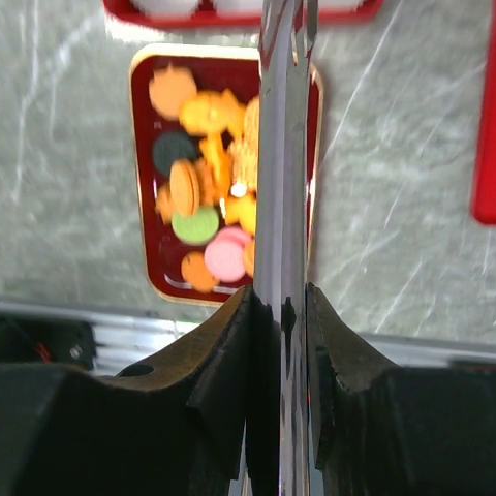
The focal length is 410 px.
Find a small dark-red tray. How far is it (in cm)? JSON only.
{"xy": [349, 18], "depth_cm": 31.4}
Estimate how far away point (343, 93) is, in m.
0.346
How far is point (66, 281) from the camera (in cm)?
45.8
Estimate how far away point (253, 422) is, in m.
0.117
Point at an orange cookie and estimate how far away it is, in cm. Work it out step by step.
Pixel: (195, 273)
Edge pixels: (186, 256), (208, 292)
Apparent size = sqrt((208 - 186)^2 + (292 - 256)^2) = 42 px
Actual size: about 4.4 cm
Depth = focal length * actual size / apparent size = 410 * 4.4 / 42 = 43.0 cm
